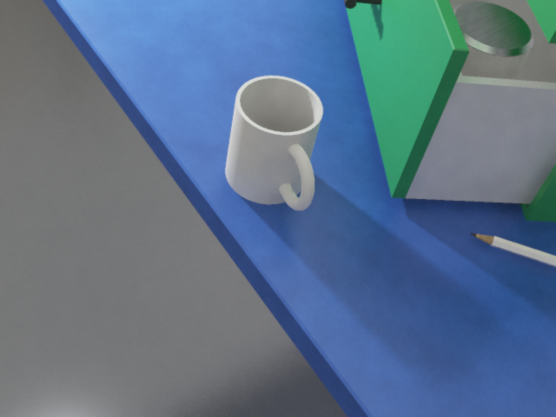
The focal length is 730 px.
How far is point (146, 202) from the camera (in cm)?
149.5
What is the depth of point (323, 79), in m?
0.719
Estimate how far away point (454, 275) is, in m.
0.582
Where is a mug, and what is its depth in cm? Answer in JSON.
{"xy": [270, 152], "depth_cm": 55.5}
